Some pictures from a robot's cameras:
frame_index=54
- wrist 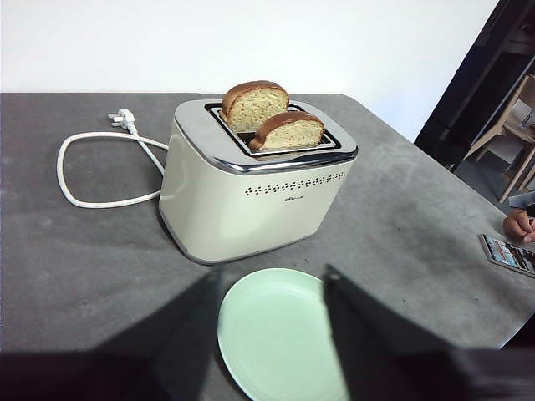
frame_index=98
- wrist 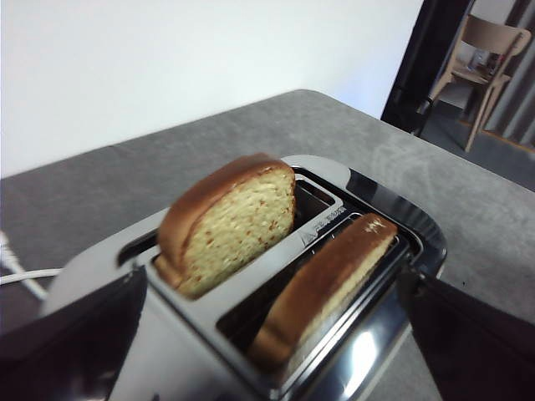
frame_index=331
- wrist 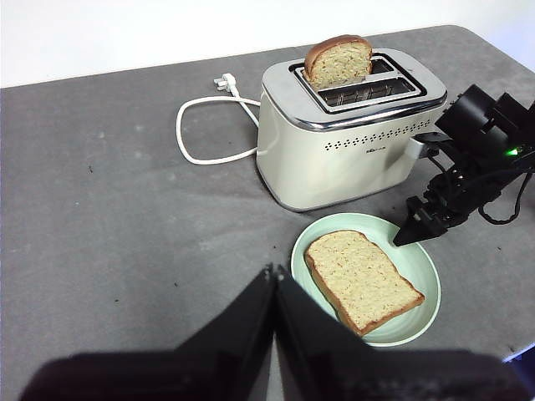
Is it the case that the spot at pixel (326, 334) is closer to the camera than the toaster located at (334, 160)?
yes
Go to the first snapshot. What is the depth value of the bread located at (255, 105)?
The depth is 49.1 cm.
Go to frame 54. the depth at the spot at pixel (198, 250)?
It's 49.5 cm away.
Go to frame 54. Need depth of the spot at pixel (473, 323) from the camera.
Depth: 60.4 cm.
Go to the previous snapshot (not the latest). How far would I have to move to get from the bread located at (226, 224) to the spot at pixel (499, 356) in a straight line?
Looks like 15.4 cm.
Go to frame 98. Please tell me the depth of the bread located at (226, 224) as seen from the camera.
About 21.5 cm from the camera.
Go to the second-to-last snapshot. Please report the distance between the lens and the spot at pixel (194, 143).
The depth is 65.3 cm.
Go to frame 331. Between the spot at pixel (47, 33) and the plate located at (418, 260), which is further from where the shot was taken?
The spot at pixel (47, 33) is the more distant one.
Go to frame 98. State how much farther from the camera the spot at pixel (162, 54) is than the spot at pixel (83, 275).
39.9 cm behind.
